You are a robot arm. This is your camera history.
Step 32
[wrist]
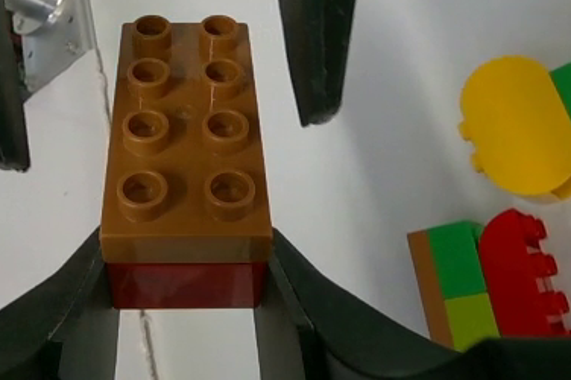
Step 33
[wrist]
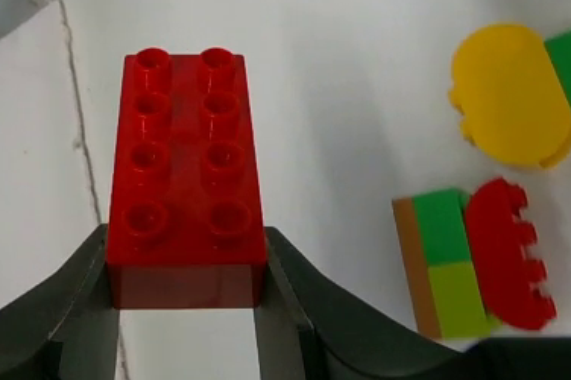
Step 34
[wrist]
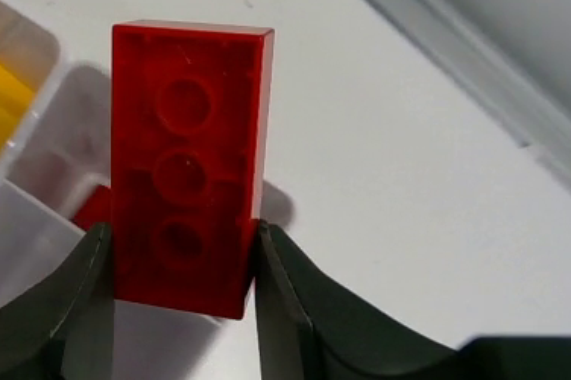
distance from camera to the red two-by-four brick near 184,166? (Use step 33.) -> 0.133m
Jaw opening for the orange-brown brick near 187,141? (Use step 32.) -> 0.030m
